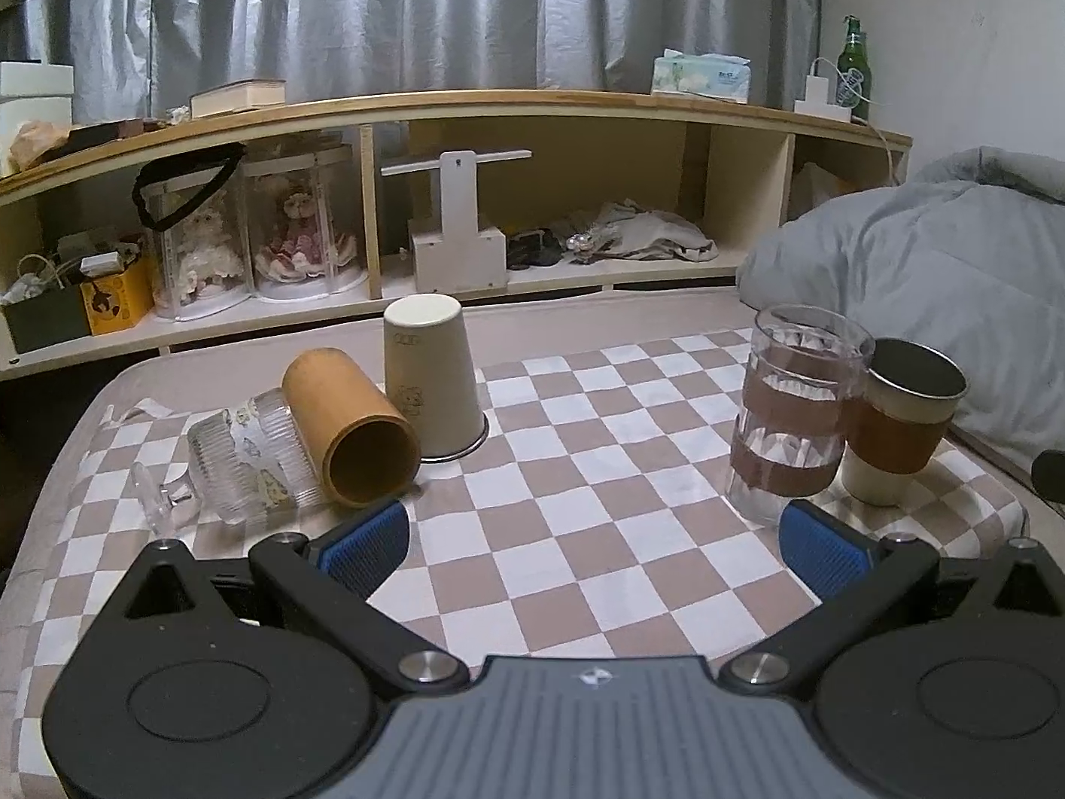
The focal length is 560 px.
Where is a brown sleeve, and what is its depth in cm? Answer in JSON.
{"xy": [897, 425], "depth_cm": 32.8}
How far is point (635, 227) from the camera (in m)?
0.95
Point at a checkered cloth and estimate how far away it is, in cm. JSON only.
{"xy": [596, 425], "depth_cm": 44.9}
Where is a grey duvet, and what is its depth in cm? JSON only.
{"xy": [1010, 290], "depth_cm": 53.6}
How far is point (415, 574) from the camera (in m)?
0.30
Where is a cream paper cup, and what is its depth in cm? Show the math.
Position in the image: (434, 384)
Edge pixels: (411, 295), (447, 460)
Apparent size = sqrt((447 - 411)^2 + (460 - 295)^2) = 169 px
Real size ≈ 12.4 cm
Depth = focal length * real size / apparent size = 560 * 12.4 / 169 = 41.1 cm
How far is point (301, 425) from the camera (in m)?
0.34
